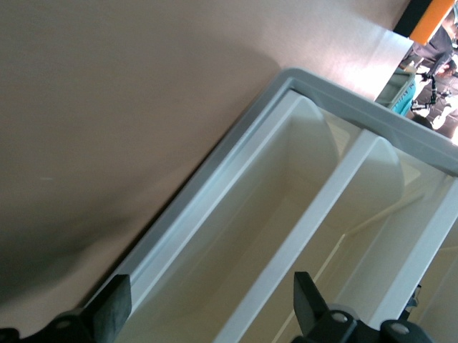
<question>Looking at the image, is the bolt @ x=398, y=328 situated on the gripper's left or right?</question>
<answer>Right, that's it.</answer>
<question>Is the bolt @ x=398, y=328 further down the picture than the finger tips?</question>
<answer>Yes.</answer>
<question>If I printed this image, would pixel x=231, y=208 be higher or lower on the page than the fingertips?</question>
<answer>In the image, pixel x=231, y=208 appears higher than the fingertips.</answer>
